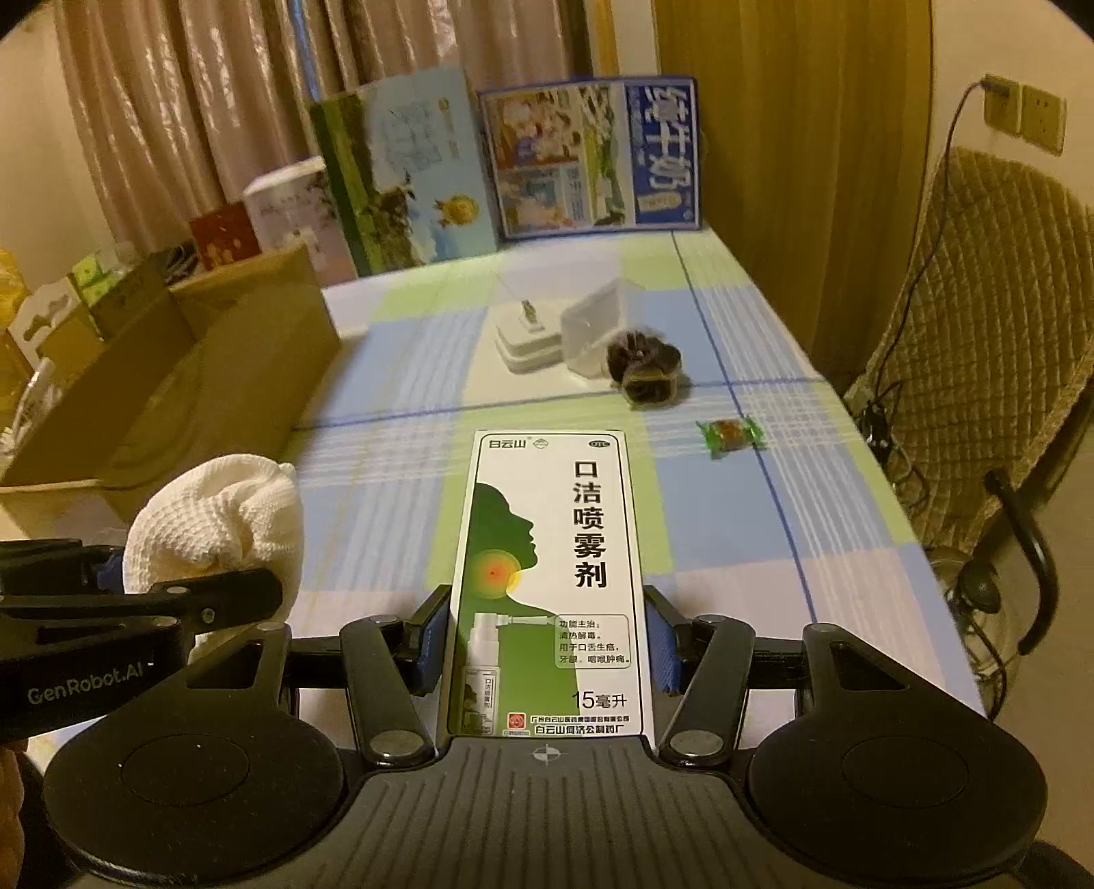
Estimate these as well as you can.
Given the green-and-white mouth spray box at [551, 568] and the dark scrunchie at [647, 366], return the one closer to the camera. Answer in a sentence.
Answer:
Between the green-and-white mouth spray box at [551, 568] and the dark scrunchie at [647, 366], the one more in the foreground is the green-and-white mouth spray box.
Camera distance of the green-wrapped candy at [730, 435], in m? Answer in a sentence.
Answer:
The green-wrapped candy at [730, 435] is at a depth of 0.349 metres.
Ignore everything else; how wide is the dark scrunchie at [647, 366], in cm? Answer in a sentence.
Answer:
For the dark scrunchie at [647, 366], the width is 5.7 centimetres.
